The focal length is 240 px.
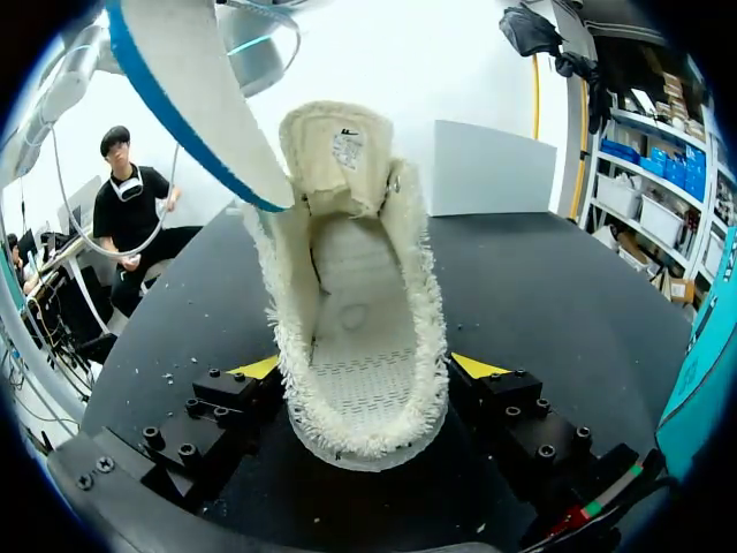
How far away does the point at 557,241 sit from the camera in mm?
276

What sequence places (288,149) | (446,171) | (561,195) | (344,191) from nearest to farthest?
(288,149), (344,191), (446,171), (561,195)

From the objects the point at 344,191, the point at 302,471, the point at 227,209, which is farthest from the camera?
the point at 227,209

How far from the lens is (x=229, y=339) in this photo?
0.480ft

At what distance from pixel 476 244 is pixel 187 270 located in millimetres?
345

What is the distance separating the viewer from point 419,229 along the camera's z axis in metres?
0.110

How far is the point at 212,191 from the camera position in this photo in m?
1.332

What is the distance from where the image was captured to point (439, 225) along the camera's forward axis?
0.313m

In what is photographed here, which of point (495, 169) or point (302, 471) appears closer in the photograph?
point (302, 471)

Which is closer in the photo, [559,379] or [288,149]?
[559,379]

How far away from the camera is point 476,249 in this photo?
0.829ft

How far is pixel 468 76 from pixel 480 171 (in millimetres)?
1596

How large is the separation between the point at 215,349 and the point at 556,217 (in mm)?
565

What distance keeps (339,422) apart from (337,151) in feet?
0.533

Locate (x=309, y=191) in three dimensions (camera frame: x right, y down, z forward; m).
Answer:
(-0.045, -0.061, 0.172)

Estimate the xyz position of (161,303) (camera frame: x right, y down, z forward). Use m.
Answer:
(-0.209, 0.030, 0.178)

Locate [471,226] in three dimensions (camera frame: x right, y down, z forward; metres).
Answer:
(0.140, -0.065, 0.310)

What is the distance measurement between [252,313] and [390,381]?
122mm

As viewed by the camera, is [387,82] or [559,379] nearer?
[559,379]

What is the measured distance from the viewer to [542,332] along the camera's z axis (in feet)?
0.469

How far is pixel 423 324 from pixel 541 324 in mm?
126

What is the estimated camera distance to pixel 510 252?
0.807 feet

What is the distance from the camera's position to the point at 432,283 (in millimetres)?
100
